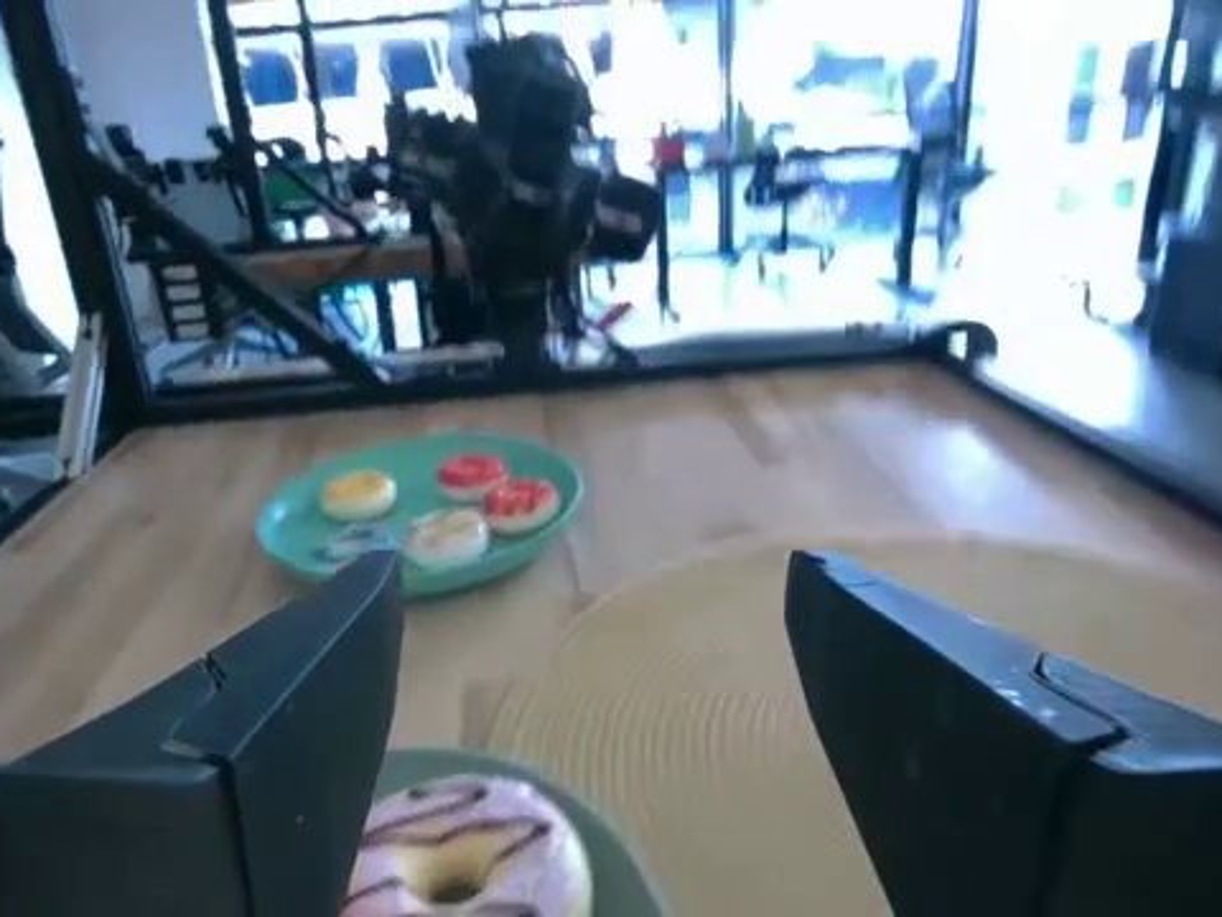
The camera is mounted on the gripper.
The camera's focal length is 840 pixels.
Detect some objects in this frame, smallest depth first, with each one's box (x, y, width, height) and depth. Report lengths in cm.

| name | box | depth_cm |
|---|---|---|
| white frosted donut | [341, 774, 252, 143] | 25.3 |
| green plate | [374, 749, 293, 168] | 25.6 |
| white frosted donut | [405, 509, 84, 59] | 46.0 |
| red frosted donut | [484, 479, 76, 56] | 50.0 |
| green plate | [257, 433, 326, 163] | 50.5 |
| yellow frosted donut | [321, 469, 76, 53] | 53.0 |
| red frosted donut | [435, 453, 74, 49] | 53.4 |
| black office chair | [904, 61, 86, 204] | 358.4 |
| black office chair | [738, 145, 97, 133] | 371.0 |

